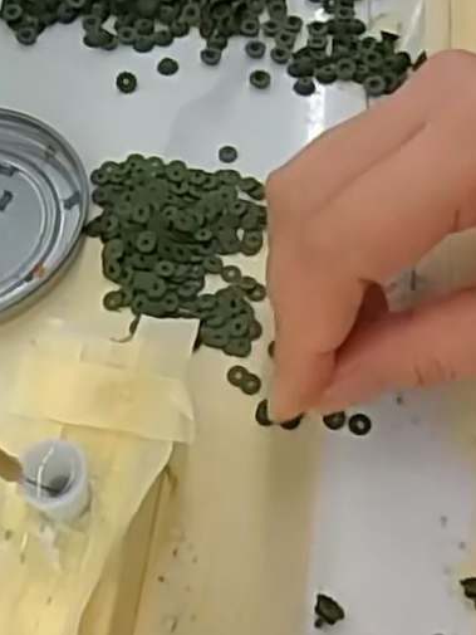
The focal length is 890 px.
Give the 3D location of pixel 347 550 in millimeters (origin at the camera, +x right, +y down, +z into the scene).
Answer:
(27, 57, 225)

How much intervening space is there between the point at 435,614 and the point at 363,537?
2.4cm

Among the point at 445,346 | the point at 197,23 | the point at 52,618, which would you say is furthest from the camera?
the point at 197,23

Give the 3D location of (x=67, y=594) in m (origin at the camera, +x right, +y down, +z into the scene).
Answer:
(-0.035, 0.056, 0.189)

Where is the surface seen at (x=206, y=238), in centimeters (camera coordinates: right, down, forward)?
(-0.9, -2.4, 26.6)

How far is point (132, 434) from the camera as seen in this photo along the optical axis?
0.204 m

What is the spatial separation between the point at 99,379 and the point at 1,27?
166mm

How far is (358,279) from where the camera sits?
0.620ft

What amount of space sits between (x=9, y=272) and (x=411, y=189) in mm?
132

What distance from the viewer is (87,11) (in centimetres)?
31.5

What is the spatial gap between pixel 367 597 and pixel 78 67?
0.199m

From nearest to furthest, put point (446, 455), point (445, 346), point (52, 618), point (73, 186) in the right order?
1. point (52, 618)
2. point (445, 346)
3. point (446, 455)
4. point (73, 186)

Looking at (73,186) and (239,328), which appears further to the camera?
(73,186)

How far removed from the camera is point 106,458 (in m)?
0.203

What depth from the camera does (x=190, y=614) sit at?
21.7cm

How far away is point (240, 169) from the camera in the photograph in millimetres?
283

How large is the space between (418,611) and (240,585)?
0.043 meters

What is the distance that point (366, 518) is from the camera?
22.9 centimetres

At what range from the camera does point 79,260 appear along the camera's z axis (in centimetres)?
26.7

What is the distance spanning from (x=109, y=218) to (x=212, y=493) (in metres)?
0.091

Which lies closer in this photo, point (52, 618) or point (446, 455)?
point (52, 618)

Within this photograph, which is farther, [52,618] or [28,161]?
[28,161]

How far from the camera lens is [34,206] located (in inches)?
10.86
